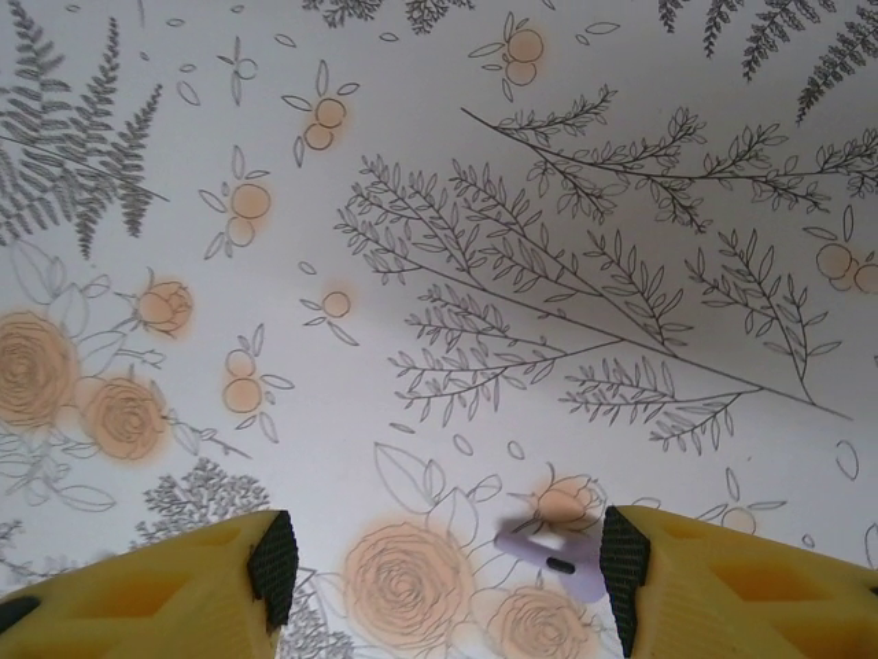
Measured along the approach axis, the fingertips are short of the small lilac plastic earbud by 4.3cm.
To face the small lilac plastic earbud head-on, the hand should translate 3.8cm right and 5.6cm down.
